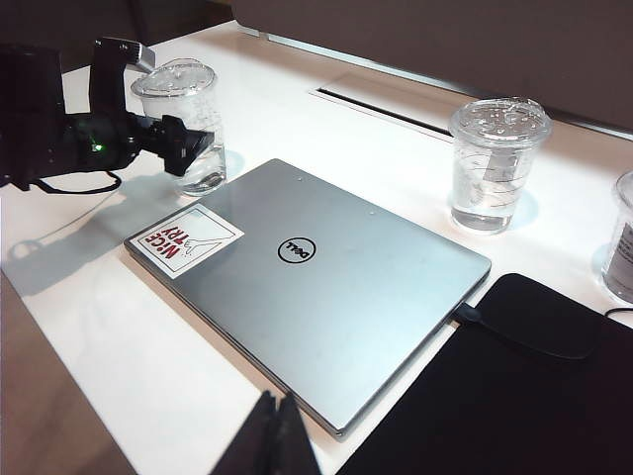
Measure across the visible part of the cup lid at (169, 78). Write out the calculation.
True span ≈ 9.1 cm
Opposite edges: (133, 84), (214, 72)
Span in the image = √((214 − 133)² + (84 − 72)²) = 82 px
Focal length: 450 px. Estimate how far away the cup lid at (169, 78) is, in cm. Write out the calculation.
Depth = focal length × true span ÷ span in the image = 450 × 9.1 ÷ 82 = 49.9 cm
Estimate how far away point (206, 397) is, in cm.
36.6
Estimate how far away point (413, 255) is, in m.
0.453
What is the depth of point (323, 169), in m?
0.628
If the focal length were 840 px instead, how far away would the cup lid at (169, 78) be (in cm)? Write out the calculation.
Depth = focal length × true span ÷ span in the image = 840 × 9.1 ÷ 82 = 93.2 cm
